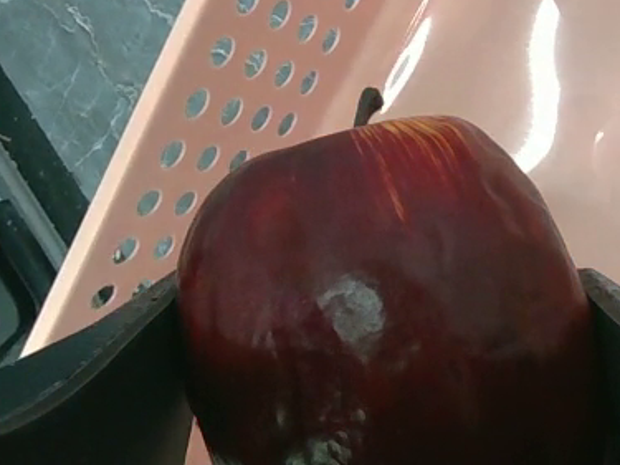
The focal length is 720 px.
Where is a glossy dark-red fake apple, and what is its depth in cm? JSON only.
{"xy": [384, 333], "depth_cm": 9.5}
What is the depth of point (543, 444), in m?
0.101
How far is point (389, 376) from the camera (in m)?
0.095
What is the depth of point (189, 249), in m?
0.117
